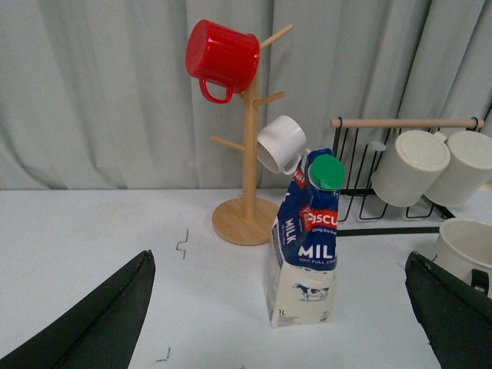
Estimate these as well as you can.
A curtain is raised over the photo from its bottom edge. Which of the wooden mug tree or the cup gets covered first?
The wooden mug tree.
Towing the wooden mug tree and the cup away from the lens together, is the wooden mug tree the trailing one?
No.
